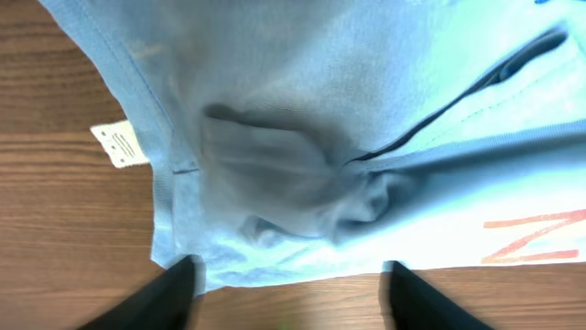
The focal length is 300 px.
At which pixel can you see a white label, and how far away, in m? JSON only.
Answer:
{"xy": [119, 148], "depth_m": 0.156}

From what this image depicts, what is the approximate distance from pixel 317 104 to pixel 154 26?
7.2cm

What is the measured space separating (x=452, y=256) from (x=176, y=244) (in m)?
0.18

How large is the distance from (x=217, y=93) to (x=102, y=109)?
0.06 meters

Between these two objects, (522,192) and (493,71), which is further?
(522,192)

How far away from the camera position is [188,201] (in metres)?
0.17

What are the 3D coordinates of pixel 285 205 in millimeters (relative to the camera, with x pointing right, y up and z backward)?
(-4, -20, -151)

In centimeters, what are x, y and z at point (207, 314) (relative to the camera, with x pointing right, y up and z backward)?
(-8.2, -14.1, -28.0)

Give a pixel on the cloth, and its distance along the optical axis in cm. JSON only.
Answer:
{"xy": [320, 110], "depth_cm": 13.3}

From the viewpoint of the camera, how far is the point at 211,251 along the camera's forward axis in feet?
0.62

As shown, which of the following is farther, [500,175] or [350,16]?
[500,175]

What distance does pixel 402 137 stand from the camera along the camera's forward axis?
13.8 centimetres

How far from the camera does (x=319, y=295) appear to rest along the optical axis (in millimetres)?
245

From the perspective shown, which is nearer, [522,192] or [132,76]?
[132,76]

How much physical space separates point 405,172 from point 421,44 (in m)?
0.06

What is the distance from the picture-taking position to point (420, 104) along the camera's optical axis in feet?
0.41

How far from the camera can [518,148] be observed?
0.465 ft

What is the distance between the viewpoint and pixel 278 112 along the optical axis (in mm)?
134

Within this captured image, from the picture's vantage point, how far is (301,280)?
22.9 centimetres
